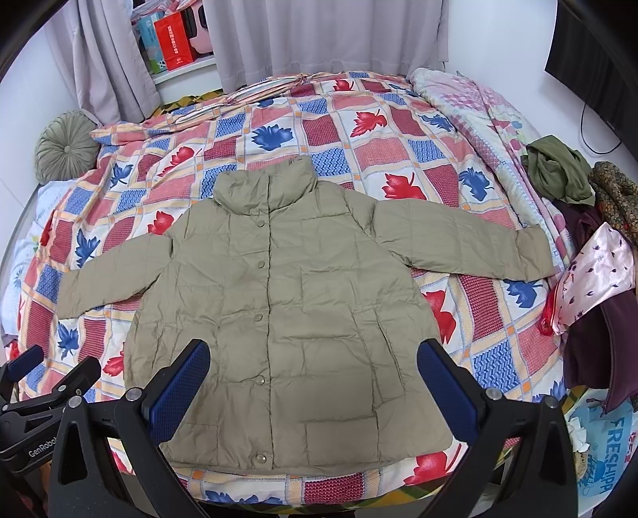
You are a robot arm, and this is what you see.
[request] At what distance from the camera does the surface at 203,237 appear (millimeters)?
[reply] 496
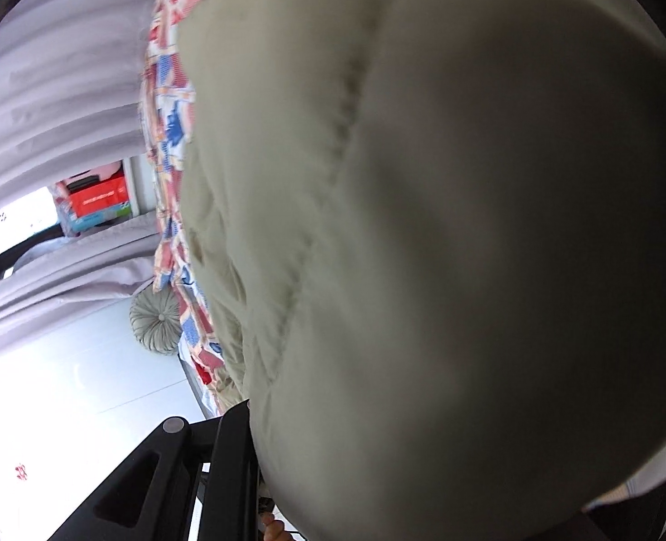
[request] At what distance from the camera does the surface at 125,190 appear (millimeters)?
[reply] 1092
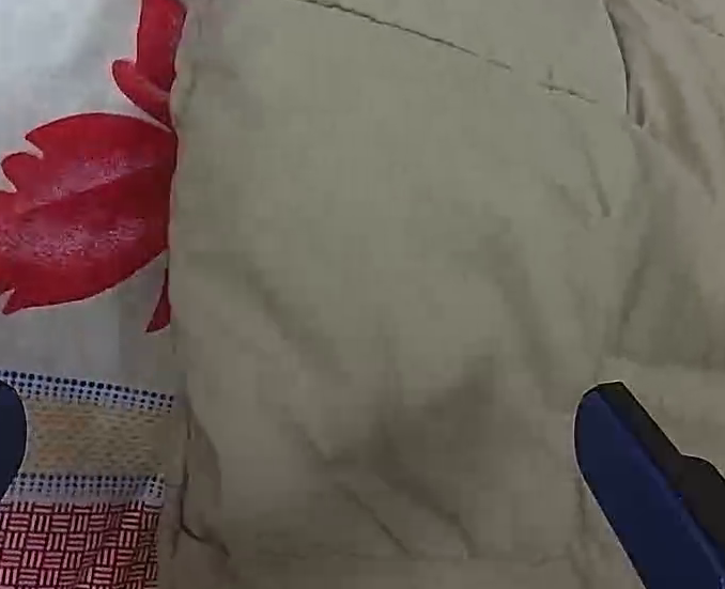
[request] At what distance from the camera does the surface at 451,123 appear (millimeters)?
[reply] 139
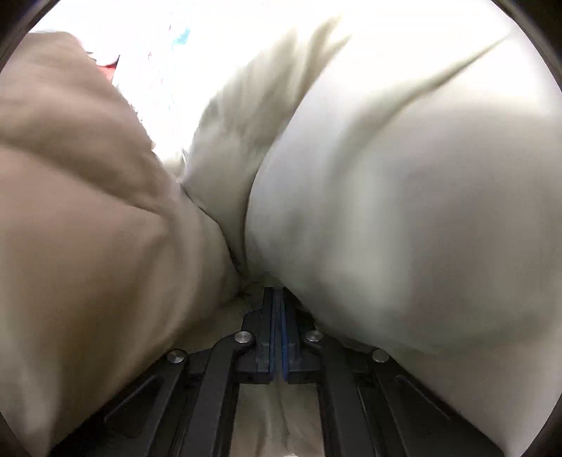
[request] At what distance from the camera does the surface at 347,352 appear (millimeters)?
[reply] 71
